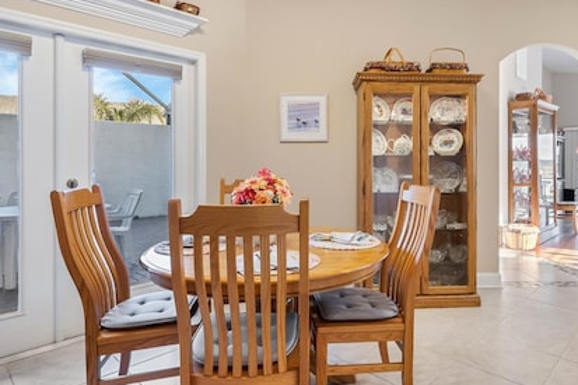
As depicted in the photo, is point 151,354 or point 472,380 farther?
point 151,354

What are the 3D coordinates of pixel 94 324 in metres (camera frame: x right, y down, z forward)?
(-0.77, 0.53, 1.82)

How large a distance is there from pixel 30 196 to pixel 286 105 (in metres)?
1.89

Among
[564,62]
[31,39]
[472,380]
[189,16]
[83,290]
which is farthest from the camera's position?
[564,62]

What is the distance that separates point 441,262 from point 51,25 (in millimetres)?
3219

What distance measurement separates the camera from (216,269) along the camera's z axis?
1376 mm

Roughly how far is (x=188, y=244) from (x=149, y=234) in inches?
47.4

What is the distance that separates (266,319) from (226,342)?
0.16 m

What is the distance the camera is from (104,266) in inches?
81.7

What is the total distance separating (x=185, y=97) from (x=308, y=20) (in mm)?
1247

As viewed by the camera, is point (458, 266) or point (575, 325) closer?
point (575, 325)

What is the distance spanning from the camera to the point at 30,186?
8.82 ft

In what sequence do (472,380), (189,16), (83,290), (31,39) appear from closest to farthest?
(83,290), (472,380), (31,39), (189,16)

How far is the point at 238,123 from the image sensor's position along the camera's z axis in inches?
137

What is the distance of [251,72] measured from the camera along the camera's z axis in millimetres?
3509

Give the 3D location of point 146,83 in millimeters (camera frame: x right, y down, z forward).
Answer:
(-1035, -822, 3133)

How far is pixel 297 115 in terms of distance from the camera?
349cm

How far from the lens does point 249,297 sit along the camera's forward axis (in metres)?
1.43

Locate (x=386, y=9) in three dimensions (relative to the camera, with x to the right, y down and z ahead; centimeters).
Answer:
(89, -165, 342)

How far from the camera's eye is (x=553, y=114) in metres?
5.78

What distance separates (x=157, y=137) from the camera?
323 centimetres

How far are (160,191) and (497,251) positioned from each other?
2948 mm

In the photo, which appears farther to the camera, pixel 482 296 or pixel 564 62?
pixel 564 62
